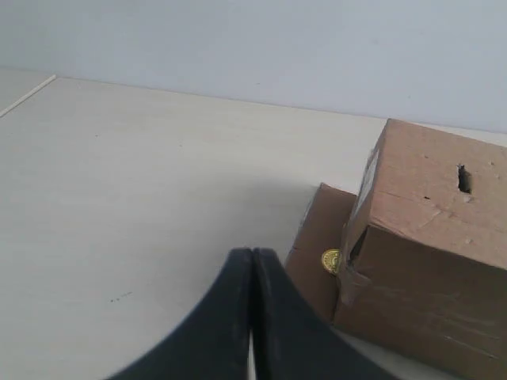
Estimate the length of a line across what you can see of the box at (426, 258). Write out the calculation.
Real span ≈ 21.5 cm
Edge pixels: (419, 359), (436, 130)
Span in pixels = √((436 - 419)² + (359 - 130)²) = 230 px
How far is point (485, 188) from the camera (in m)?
0.32
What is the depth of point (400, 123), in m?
0.41
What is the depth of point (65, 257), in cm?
35.7
